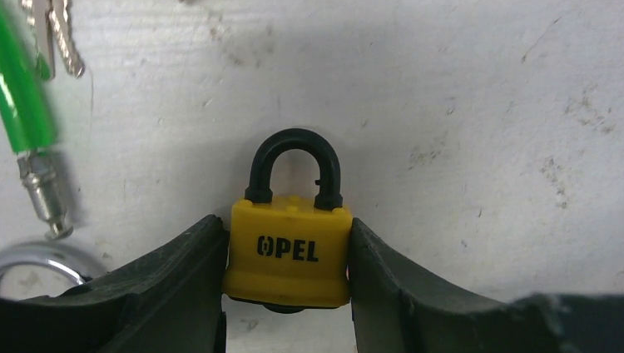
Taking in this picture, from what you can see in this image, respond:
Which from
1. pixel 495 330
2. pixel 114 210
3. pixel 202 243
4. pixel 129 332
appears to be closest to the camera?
pixel 495 330

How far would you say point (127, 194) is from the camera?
14.0 centimetres

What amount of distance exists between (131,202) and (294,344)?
0.334ft

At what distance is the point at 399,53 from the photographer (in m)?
0.14

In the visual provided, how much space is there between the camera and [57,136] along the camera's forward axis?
0.13m

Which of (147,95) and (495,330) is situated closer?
(495,330)

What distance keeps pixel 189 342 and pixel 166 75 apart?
0.09 m

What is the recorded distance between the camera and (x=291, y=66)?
136 mm

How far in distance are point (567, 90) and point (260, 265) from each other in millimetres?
148

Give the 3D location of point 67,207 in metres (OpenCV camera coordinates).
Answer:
(-0.096, 0.012, 0.137)

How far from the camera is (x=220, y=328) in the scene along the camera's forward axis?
158 mm

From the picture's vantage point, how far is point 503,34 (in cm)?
14.6

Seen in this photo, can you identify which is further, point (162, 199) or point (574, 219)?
point (574, 219)

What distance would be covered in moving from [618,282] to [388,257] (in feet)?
0.58

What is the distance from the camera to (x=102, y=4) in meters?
0.12

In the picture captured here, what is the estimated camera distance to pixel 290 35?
133mm

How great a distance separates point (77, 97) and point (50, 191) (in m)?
0.04

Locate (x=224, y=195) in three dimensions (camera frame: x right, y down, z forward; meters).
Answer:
(-0.036, 0.008, 0.146)

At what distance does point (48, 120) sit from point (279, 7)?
93mm

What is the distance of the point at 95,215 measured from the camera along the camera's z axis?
14.0 cm

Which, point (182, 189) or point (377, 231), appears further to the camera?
point (377, 231)

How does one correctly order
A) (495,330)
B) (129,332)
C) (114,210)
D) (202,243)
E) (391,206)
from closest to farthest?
(495,330) → (129,332) → (202,243) → (114,210) → (391,206)

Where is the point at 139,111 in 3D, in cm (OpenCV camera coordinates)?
(-6.4, -2.4, 13.1)
